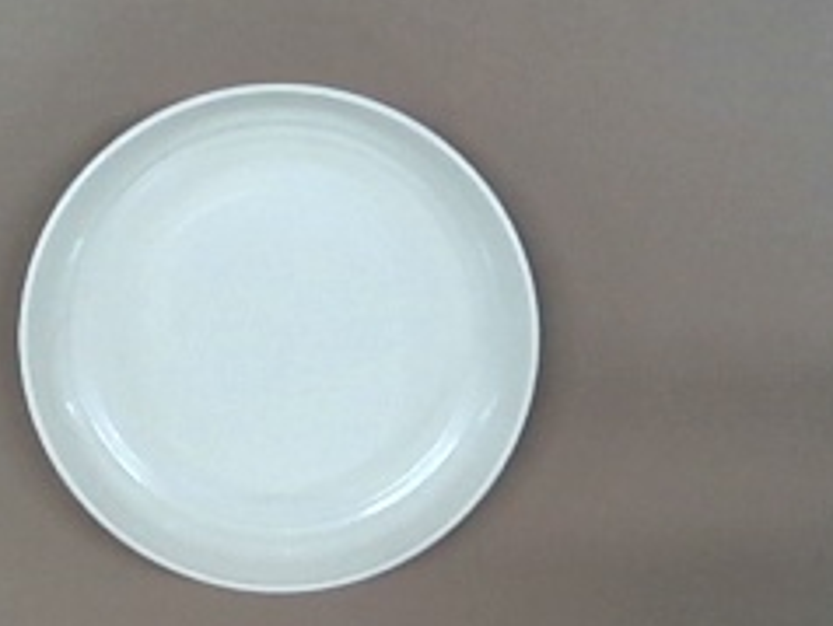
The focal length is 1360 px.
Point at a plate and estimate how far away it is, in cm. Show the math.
Pixel: (278, 309)
Edge pixels: (19, 337), (537, 337)
Apparent size = 537 - 19 = 518 px
Physical size ~ 19.8 cm
Depth = focal length * physical size / apparent size = 1360 * 19.8 / 518 = 52.0 cm
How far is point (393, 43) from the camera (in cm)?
51.9
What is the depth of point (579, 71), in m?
0.523
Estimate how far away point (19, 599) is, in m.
0.563
